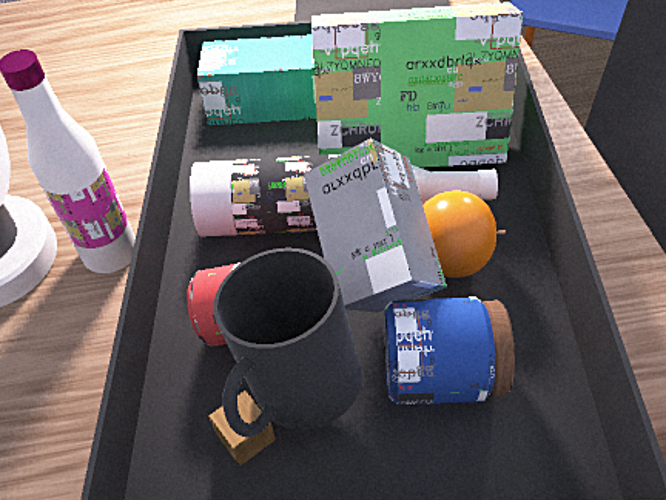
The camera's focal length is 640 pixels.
dist the cube at (238, 443) to the mug at (298, 366)?
(A) 10.7 cm
(B) 6.9 cm
=> A
Need depth of the spot at (427, 5) from the camera.
(A) 151.9 cm
(B) 93.7 cm
=> B
In this image, which is closer: the jar at (447, 351) or the spot at (201, 104)?
(A) the spot at (201, 104)
(B) the jar at (447, 351)
=> B
The spot at (201, 104) from the jar at (447, 351), distance?
(A) 49.9 cm
(B) 239.9 cm
(C) 22.8 cm
(D) 109.4 cm
=> A
How far into the scene is the cube at (238, 443), counting from the camera?
(A) 49.2 cm
(B) 33.8 cm
=> A
Taking depth into account, what's the distance between the spot at (50, 243) and the spot at (549, 101)?
(A) 20.1 cm
(B) 60.1 cm
(C) 34.8 cm
=> B
Along the viewing direction, how far away is the mug at (298, 366)?
(A) 82.2 cm
(B) 43.1 cm
(C) 156.7 cm
=> B
What's the depth to the spot at (549, 101)?
(A) 80.5 cm
(B) 168.8 cm
=> A
